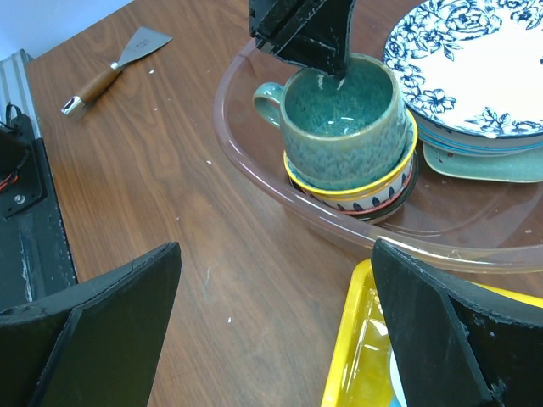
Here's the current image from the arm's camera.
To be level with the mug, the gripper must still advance seventeen centimetres.
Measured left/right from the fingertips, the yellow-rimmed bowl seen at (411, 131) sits twelve centimetres to the right.
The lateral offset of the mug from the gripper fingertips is three centimetres to the right.
